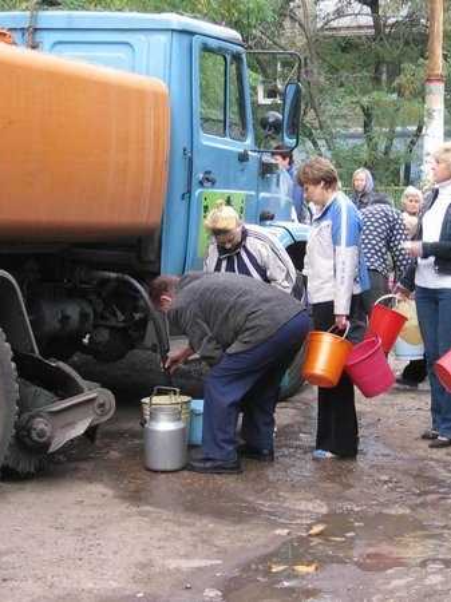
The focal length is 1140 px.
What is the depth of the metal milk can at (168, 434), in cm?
642.2
